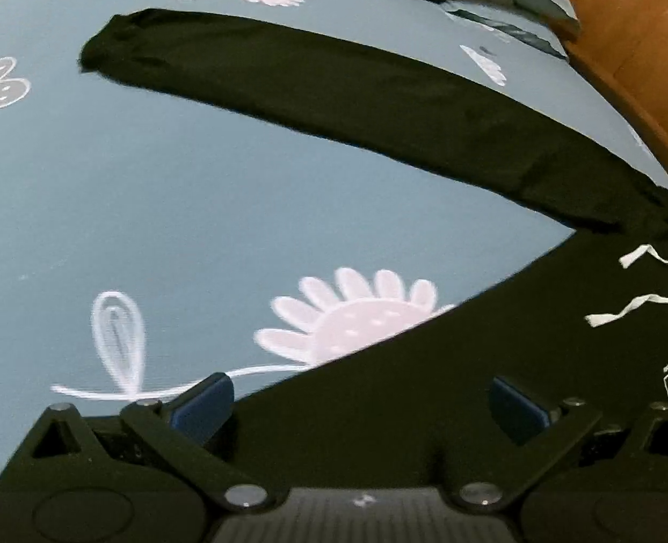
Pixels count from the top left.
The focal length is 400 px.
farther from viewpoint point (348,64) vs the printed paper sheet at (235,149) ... printed paper sheet not visible
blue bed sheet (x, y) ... (99,222)
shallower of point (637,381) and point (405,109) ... point (637,381)
